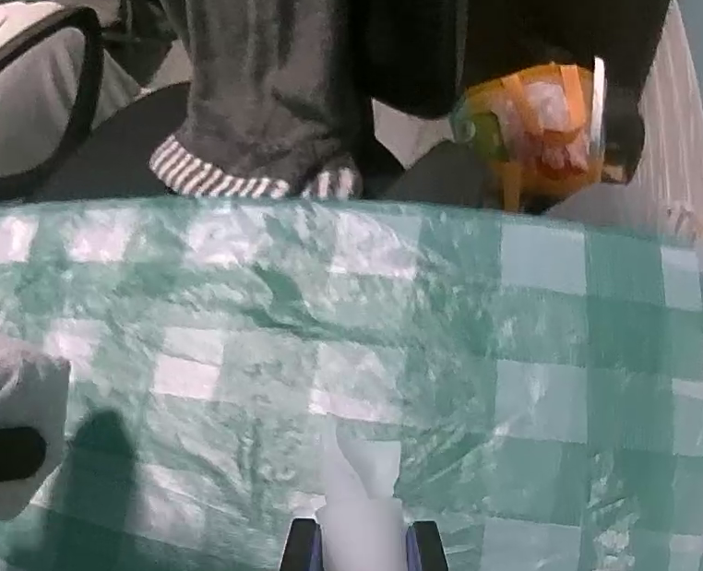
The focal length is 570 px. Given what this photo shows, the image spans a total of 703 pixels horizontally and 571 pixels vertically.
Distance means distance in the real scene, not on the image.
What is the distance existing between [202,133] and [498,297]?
462 mm

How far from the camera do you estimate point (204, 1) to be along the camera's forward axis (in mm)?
507

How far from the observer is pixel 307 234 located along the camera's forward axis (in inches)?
9.84

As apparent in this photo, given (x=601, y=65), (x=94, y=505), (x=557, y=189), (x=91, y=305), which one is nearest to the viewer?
(x=94, y=505)

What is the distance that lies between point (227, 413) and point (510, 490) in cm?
11.3

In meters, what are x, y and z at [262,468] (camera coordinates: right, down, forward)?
(-0.034, 0.068, 0.206)

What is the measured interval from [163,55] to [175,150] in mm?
1104

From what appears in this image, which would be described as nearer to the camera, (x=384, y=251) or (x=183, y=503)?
(x=183, y=503)

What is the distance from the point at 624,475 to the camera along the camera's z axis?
7.13 inches

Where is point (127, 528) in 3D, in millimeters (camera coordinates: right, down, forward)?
(-92, 94, 202)

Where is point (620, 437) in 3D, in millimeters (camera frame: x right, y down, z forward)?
(100, 53, 188)

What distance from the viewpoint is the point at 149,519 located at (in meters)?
0.203

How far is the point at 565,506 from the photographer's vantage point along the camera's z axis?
0.591 feet

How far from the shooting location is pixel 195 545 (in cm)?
19.5

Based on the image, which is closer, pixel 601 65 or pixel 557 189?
pixel 601 65

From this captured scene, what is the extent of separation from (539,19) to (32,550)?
93.6 centimetres

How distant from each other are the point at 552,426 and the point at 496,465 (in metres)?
0.025

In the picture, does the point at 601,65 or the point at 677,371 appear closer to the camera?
the point at 677,371

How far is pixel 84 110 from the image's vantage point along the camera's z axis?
0.665m

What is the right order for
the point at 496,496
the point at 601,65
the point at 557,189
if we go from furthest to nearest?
the point at 557,189
the point at 601,65
the point at 496,496

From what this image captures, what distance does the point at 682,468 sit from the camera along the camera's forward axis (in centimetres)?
17.7

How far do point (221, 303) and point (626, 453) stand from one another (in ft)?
0.574

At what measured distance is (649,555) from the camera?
165mm
